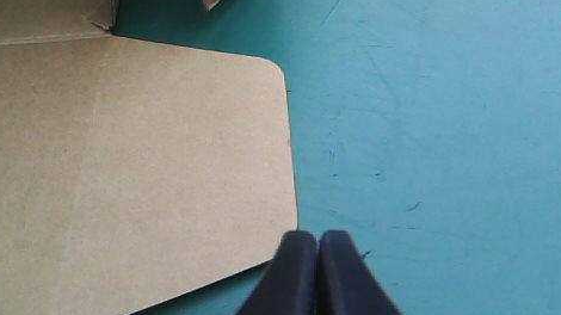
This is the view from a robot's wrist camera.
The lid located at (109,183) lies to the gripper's left.
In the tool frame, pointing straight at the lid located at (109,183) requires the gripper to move down.
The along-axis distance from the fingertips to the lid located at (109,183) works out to 145 mm.
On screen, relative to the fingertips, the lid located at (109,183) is higher.
